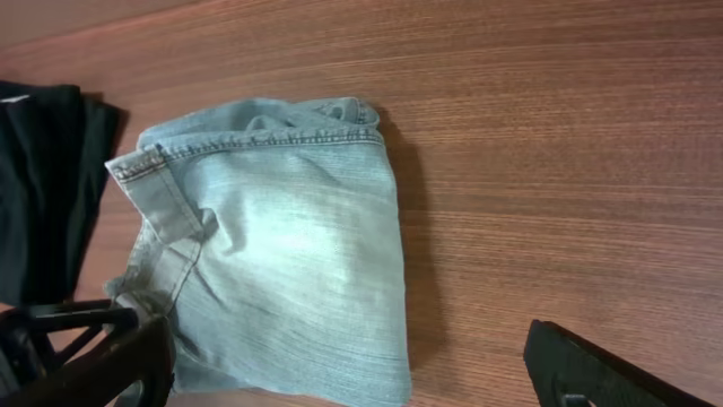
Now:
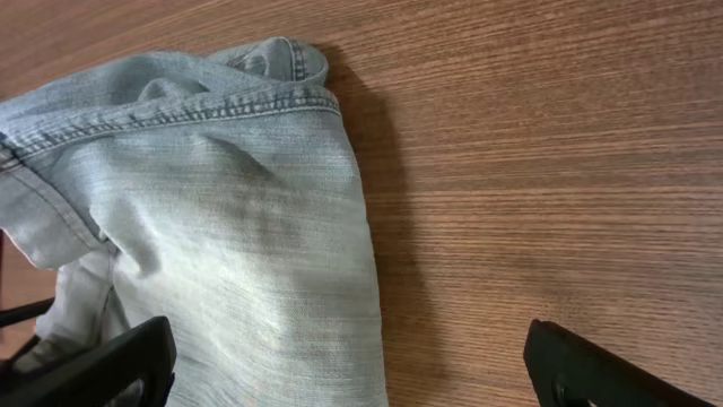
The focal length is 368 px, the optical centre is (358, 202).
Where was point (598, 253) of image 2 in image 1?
[615, 265]
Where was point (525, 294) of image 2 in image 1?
[563, 291]
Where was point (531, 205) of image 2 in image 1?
[570, 229]
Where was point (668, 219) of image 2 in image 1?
[661, 245]
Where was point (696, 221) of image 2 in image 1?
[678, 247]
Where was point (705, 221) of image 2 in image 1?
[684, 248]
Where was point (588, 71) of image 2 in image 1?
[611, 147]
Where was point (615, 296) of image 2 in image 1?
[625, 295]
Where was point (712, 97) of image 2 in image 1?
[687, 172]
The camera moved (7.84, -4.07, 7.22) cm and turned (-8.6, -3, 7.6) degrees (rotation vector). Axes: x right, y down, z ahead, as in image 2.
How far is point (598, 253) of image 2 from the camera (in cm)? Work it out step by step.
Same point in image 1: (615, 265)
Lens distortion: small
Corrected for the turn = (615, 265) rotated by (8.6, 3, -7.6) degrees = (645, 174)
Parallax in y = 174 - 253 = -79 px
Pixels from centre = 174 - 202 = -28 px
Depth = (focal length * move down - pixels from centre * move ahead) / parallax = (368 * (-4.07) - (-28) * 7.22) / (-79) = (-1497.76 - (-202.16)) / (-79) = -1295.6 / (-79) = 16.4 cm
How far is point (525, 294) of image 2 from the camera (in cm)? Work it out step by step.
Same point in image 1: (563, 291)
Lens distortion: small
Corrected for the turn = (563, 291) rotated by (8.6, 3, -7.6) degrees = (591, 207)
Parallax in y = 207 - 294 = -87 px
Pixels from centre = 207 - 202 = 5 px
Depth = (focal length * move down - pixels from centre * move ahead) / parallax = (368 * (-4.07) - 5 * 7.22) / (-87) = (-1497.76 - 36.1) / (-87) = -1533.86 / (-87) = 17.6 cm
